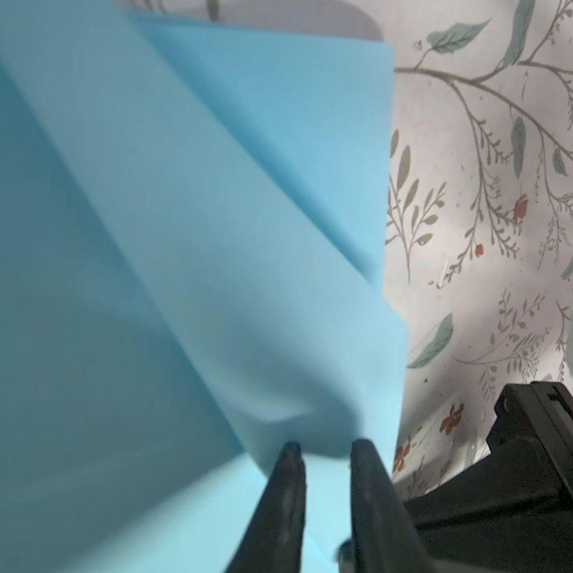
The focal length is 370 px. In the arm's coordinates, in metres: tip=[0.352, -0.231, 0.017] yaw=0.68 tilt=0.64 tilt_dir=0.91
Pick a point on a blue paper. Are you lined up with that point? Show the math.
Blue paper: pixel (49, 295)
Spot straight below the gripper: (321, 455)
Error right in the image ≈ -0.048 m
Error up in the image ≈ 0.052 m
Image right, in the arm's axes = (cos(yaw), sin(yaw)) = (cos(0.68), sin(0.68)) = (0.778, 0.629)
Image up, in the arm's axes = (-sin(yaw), cos(yaw)) = (-0.629, 0.778)
Move = error right × image right + error up × image up = -0.048 × (0.778, 0.629) + 0.052 × (-0.629, 0.778) = (-0.070, 0.010) m
Target = tip + move = (0.352, -0.231) + (-0.070, 0.010) = (0.282, -0.221) m
Distance to move = √((-0.070)² + 0.010²) = 0.071 m
Lined up (within 0.02 m)? 0.071 ≥ 0.02, so no
